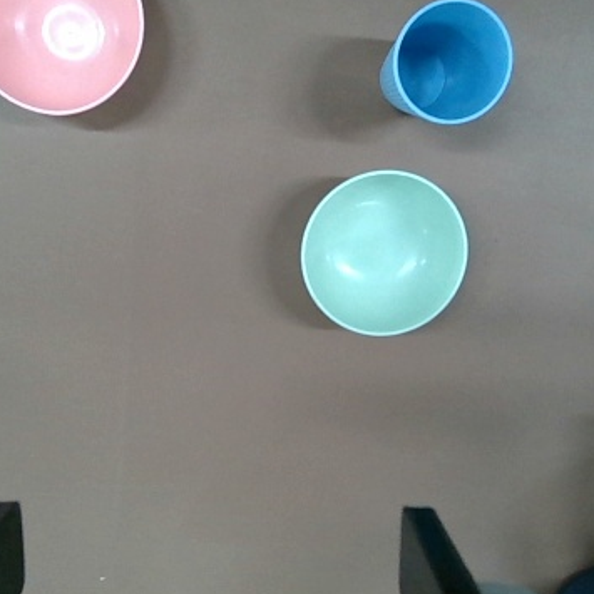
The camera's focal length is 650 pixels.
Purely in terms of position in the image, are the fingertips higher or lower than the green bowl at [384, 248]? Lower.
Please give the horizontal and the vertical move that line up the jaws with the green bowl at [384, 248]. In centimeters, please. Right 12.3 centimetres / up 4.5 centimetres.
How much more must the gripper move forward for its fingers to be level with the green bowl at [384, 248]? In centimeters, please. Approximately 41.1 centimetres.
